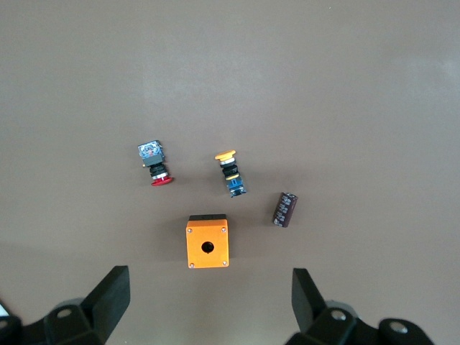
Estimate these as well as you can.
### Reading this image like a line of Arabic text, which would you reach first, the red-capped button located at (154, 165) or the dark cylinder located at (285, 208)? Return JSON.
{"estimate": "the dark cylinder"}

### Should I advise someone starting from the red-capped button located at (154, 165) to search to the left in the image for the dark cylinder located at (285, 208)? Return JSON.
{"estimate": "no"}

